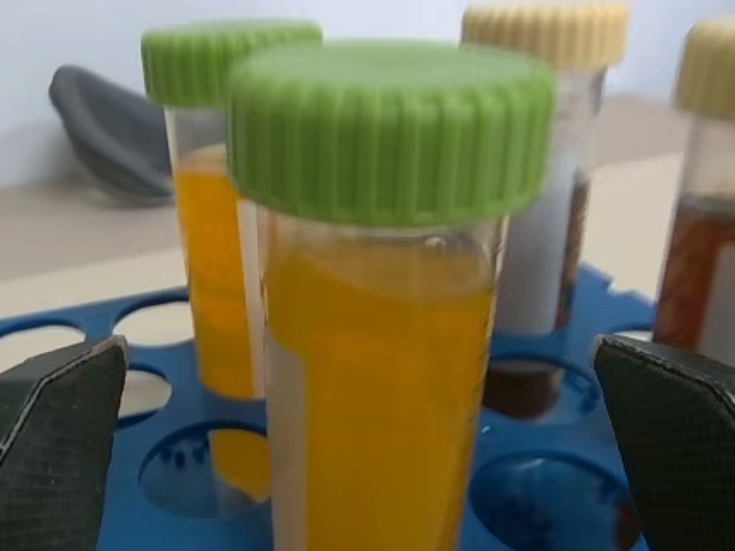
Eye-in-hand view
- between the spot at pixel x=91, y=163 and the spot at pixel x=443, y=158 which is further from camera
- The spot at pixel x=91, y=163.
- dist the spot at pixel x=83, y=146 to the spot at pixel x=91, y=163?
- Approx. 1.2 cm.
- Looking at this photo, what's the depth of the spot at pixel x=83, y=146?
- Approx. 41.0 cm.
- Checking: how far is the spot at pixel x=686, y=229 from my camera right now?
- Approx. 11.2 cm.
